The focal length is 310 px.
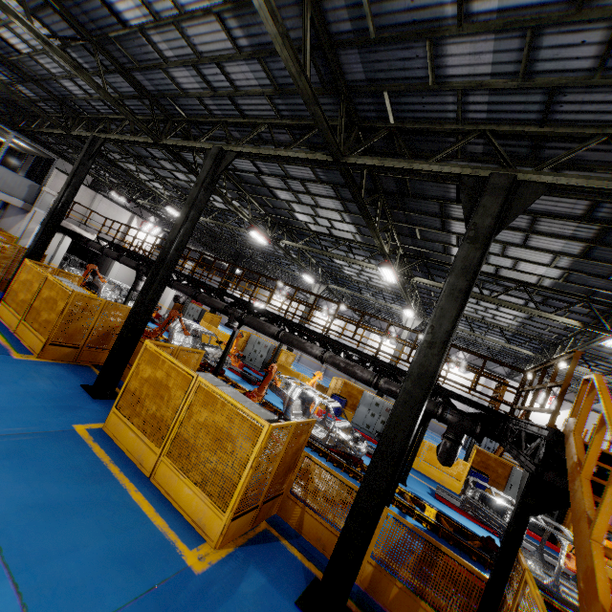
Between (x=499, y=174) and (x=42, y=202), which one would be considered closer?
(x=499, y=174)

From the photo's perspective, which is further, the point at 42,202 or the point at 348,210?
the point at 42,202

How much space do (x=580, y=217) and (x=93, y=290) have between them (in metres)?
28.2

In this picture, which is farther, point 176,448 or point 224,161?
point 224,161

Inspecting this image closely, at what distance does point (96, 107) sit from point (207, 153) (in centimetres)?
811

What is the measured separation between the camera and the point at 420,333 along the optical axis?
391 inches

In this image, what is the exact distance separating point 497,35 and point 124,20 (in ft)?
28.0

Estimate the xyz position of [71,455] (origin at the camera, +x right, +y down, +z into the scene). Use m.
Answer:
(-4.49, 2.86, 5.85)

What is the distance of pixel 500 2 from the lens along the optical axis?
13.8 feet

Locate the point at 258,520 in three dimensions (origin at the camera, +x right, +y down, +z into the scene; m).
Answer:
(-0.97, 4.41, 6.28)

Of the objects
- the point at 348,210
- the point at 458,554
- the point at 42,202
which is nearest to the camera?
the point at 458,554

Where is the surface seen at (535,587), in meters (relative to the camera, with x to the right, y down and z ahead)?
(2.88, 3.53, 3.83)

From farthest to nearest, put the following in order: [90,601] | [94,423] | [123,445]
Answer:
[94,423] > [123,445] > [90,601]

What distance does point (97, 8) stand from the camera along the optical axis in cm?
762

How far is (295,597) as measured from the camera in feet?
16.3

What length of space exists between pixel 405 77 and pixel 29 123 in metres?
22.7

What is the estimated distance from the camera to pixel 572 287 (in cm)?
1058

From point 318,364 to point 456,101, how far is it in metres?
34.7

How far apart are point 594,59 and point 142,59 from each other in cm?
1052

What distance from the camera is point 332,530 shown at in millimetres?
6324

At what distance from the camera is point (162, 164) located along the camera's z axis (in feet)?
55.8

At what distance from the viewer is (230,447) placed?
5605 millimetres

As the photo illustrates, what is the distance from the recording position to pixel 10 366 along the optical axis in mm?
7996
